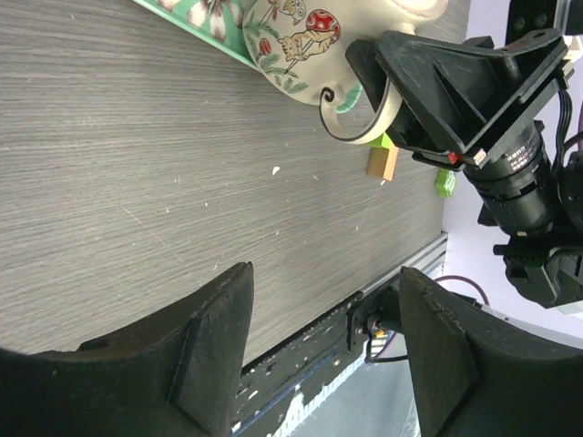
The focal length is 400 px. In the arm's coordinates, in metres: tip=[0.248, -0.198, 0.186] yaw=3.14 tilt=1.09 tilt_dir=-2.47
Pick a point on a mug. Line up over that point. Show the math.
Mug: at (301, 32)
Where the gripper would land: (94, 206)
Error right in the image ~ 0.097 m
Error up in the image ~ 0.103 m
Image right, in the arm's axes = (cos(yaw), sin(yaw)) = (cos(3.14), sin(3.14)) = (-1.000, 0.002)
Image up, in the arm's axes = (-sin(yaw), cos(yaw)) = (-0.002, -1.000)
Move = error right * image right + error up * image up = 0.097 * (-1.000, 0.002) + 0.103 * (-0.002, -1.000) = (-0.097, -0.103) m
Goal = tip + move = (0.248, -0.198) + (-0.097, -0.103) = (0.151, -0.301) m
Length of the move = sqrt((-0.097)**2 + (-0.103)**2) = 0.141 m
Lined up before the move (within 0.02 m)? 0.141 >= 0.02, so no
